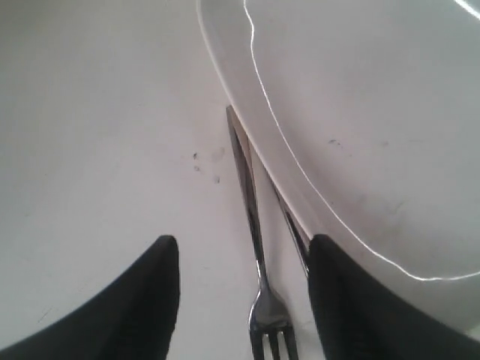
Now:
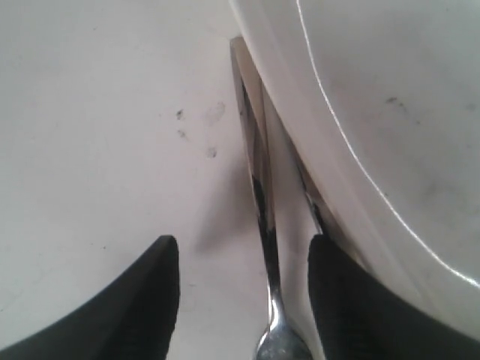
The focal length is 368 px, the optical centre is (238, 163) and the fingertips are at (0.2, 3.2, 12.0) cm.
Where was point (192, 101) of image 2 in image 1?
[202, 147]
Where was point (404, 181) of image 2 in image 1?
[342, 193]
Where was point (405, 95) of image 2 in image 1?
[342, 136]
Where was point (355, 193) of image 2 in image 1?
[311, 203]
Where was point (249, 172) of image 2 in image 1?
[241, 193]
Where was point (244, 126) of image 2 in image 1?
[237, 162]
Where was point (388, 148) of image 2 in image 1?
[331, 172]
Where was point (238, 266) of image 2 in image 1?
[236, 254]
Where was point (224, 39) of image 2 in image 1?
[222, 107]
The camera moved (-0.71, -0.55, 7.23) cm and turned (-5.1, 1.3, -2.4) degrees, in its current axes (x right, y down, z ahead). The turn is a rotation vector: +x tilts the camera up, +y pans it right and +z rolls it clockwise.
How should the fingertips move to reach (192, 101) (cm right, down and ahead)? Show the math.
Match in image 1: (202, 147)
Lens distortion: small, but the parallax is too slight for a reliable depth
Estimated depth ≈ 13.8 cm
Right of the camera = (x − centre x) × depth / focal length = (192 − 238) × 13.8 / 368 = -1.7 cm
Down from the camera = (y − centre y) × depth / focal length = (101 − 163) × 13.8 / 368 = -2.3 cm
From the fingertips = (right, down, depth) − fingertips = (-1.7, -2.3, 13.8) − (0.2, 3.2, 12.0) = (-1.9, -5.5, 1.8) cm
Would closing now pinch that exact spot? no
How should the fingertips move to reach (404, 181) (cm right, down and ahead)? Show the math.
Match in image 1: (342, 193)
Lens distortion: small
Without the rotation = (342, 193) rotated by (5.1, -1.3, 2.4) degrees = (332, 164)
Parallax in x = 332 − 404 = -72 px
Pixels from centre = 332 − 238 = 94 px
Depth = (focal length × move right − pixels from centre × move ahead) / parallax = (368 × (-0.71) − 94 × 7.23) / (-72) = (-261.28 − 679.62) / (-72) = -940.9 / (-72) = 13.1 cm
Right of the camera = (x − centre x) × depth / focal length = (404 − 238) × 13.1 / 368 = 5.9 cm
Down from the camera = (y − centre y) × depth / focal length = (181 − 163) × 13.1 / 368 = 0.6 cm
From the fingertips = (right, down, depth) − fingertips = (5.9, 0.6, 13.1) − (0.2, 3.2, 12.0) = (5.7, -2.6, 1.1) cm
Would closing now pinch that exact spot? no
